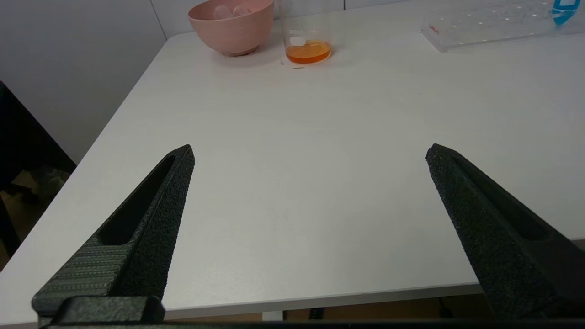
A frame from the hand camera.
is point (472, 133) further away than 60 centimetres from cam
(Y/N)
N
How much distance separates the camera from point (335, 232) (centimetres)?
24.7 centimetres
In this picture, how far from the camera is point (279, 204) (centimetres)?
27.5 centimetres
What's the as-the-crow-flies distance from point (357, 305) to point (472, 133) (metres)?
0.215 metres
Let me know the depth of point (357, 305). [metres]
0.220 metres
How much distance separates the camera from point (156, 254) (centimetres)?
8.5 centimetres
